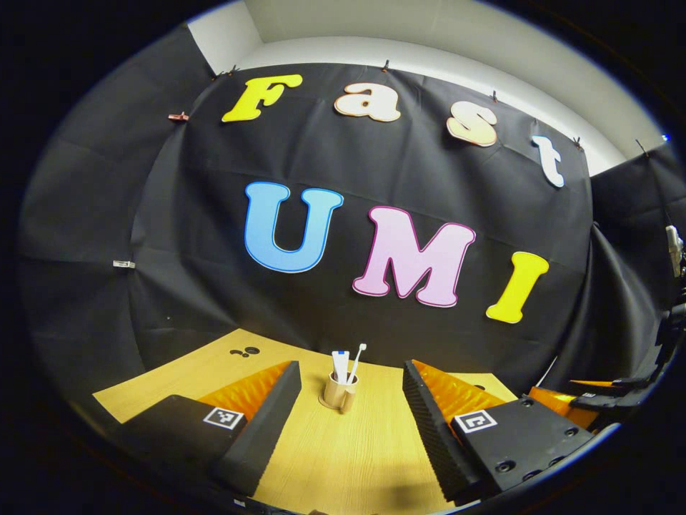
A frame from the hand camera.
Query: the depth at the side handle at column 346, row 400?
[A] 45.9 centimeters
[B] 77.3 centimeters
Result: [A]
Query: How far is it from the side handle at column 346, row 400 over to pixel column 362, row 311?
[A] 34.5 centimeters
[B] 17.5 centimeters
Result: [A]
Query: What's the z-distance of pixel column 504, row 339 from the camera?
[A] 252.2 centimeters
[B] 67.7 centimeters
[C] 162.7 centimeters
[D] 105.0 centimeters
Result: [B]
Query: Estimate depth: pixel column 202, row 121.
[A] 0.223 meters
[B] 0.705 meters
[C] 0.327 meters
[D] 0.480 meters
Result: [B]
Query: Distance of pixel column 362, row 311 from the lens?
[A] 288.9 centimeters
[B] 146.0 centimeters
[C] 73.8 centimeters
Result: [C]
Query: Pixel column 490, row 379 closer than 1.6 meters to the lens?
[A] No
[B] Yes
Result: [B]
